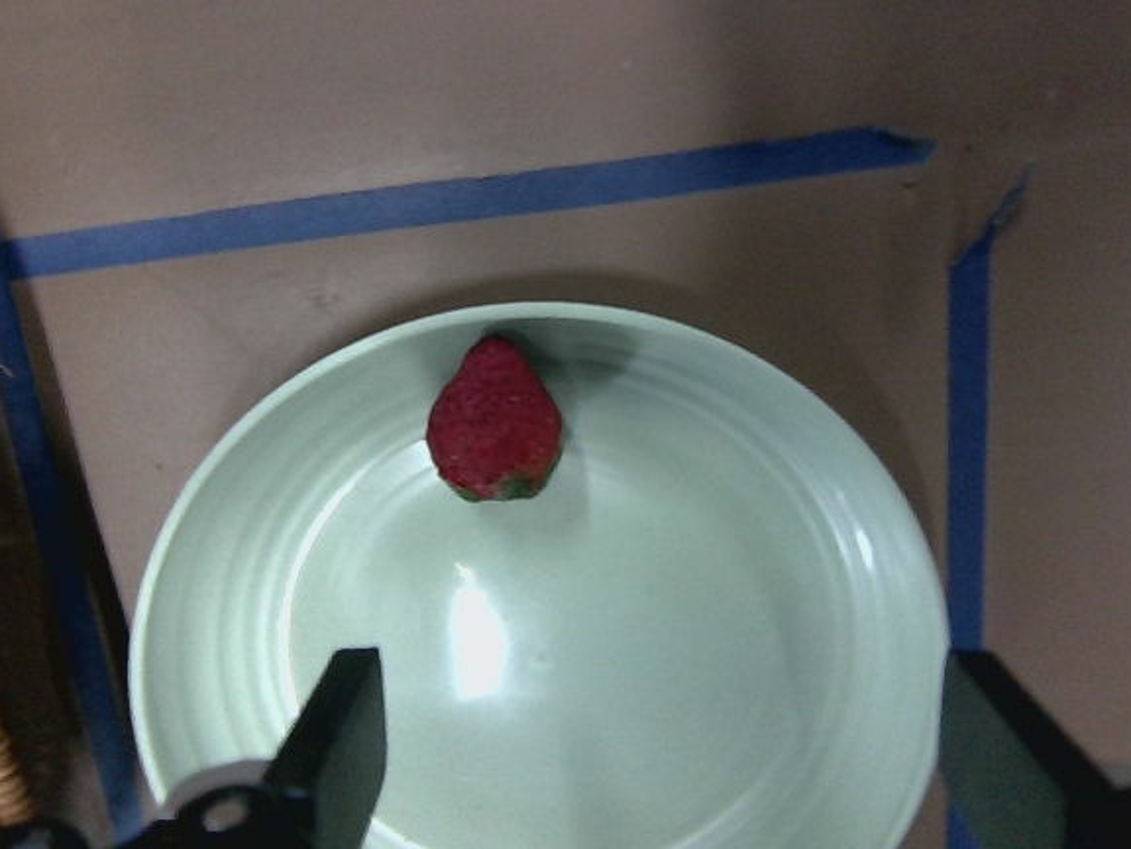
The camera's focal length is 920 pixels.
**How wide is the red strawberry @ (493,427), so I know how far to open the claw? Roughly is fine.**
3 cm.

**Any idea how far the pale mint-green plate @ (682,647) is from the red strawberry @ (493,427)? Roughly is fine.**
9 cm.

